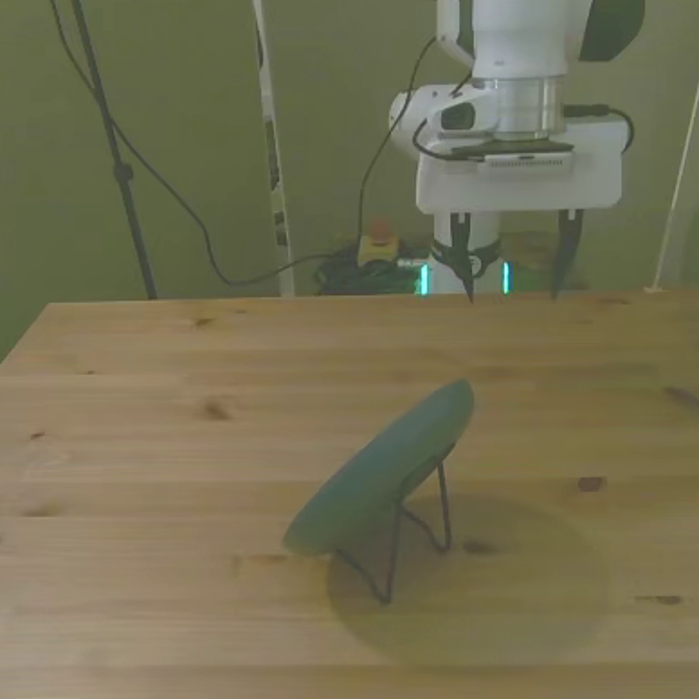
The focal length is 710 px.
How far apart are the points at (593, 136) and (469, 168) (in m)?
0.115
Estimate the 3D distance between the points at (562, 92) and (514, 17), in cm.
8.1
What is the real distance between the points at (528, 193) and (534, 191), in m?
0.005
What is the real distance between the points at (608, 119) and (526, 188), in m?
0.094
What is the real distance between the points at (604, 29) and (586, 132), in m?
0.106
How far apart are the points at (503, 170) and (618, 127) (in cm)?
11.1
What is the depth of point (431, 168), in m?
0.671
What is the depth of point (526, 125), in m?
0.624
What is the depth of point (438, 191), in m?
0.683
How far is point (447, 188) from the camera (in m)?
0.680
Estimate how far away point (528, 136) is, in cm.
64.0
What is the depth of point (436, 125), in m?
0.643
